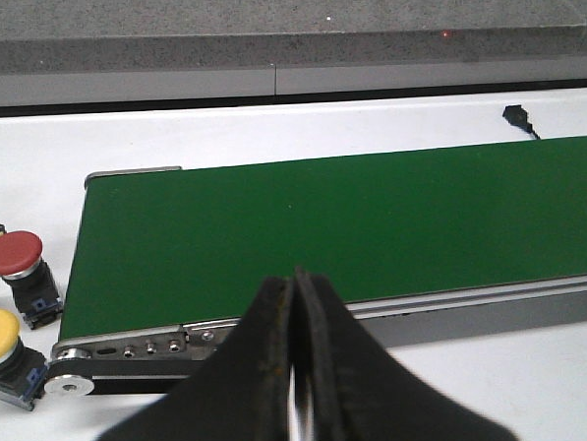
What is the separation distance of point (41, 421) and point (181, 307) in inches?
5.02

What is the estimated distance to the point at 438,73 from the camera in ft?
1.985

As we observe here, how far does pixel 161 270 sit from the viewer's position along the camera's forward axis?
13.60 inches

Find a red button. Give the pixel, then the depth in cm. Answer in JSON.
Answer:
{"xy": [15, 259], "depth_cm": 34.0}

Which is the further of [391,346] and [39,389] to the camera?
[391,346]

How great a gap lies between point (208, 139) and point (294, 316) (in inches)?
18.21

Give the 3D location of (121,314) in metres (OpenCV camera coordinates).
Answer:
(-0.113, 0.061, 0.321)

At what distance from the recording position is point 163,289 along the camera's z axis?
334 mm

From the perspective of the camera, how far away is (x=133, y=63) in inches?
20.93

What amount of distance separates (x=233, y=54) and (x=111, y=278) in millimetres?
307

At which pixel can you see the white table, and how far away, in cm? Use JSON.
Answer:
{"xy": [487, 386], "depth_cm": 37.2}

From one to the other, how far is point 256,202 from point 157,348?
0.136 m

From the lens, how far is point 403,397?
0.069 meters

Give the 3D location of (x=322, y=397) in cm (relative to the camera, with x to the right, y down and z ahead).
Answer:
(0.4, 2.6, 7.2)

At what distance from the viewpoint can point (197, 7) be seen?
55.6 cm

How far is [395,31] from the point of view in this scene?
539 millimetres

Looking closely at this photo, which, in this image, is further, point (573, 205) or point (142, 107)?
point (142, 107)

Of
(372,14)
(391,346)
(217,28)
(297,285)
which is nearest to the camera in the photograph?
(297,285)

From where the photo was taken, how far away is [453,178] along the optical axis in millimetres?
420
